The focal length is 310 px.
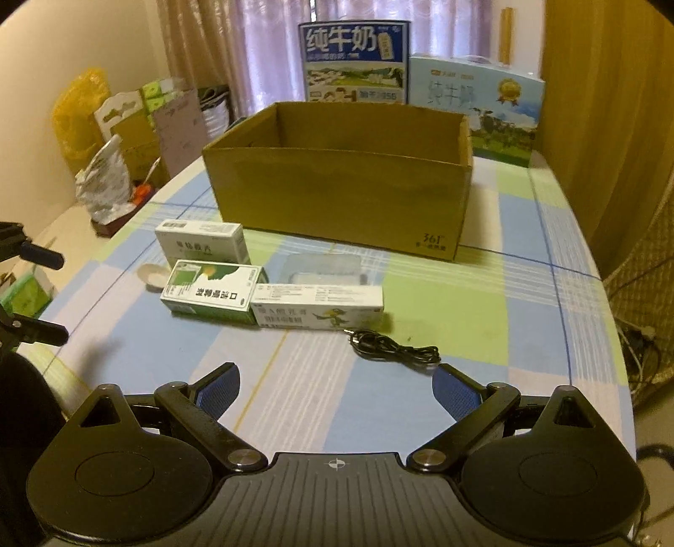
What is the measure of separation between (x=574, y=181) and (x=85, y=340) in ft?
3.573

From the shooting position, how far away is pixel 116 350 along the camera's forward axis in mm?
303

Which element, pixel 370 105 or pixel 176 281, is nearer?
pixel 176 281

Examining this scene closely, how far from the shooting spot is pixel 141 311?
0.345m

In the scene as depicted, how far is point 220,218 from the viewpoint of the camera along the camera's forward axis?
0.474 metres

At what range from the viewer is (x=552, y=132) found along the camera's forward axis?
22.67 inches

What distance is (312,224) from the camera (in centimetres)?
40.3

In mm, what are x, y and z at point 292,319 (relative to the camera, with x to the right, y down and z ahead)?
(-43, 27, 308)

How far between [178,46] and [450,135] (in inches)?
76.69

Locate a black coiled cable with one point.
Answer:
[396,349]

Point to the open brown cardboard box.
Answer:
(337, 185)

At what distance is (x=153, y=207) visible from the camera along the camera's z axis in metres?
0.526

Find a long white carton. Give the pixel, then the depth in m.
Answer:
(318,309), 0.295 m

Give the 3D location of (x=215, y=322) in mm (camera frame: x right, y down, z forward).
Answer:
(-133, 35, 329)

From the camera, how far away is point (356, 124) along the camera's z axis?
1.585 feet

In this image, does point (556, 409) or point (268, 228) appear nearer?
point (556, 409)

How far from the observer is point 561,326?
0.295 metres

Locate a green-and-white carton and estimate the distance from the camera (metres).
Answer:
(211, 293), 0.315 metres

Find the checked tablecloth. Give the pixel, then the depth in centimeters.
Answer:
[442,312], 32.4 centimeters

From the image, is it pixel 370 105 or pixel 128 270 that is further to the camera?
pixel 370 105

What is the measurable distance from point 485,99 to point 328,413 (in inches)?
24.11

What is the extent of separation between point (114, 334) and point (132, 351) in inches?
1.90
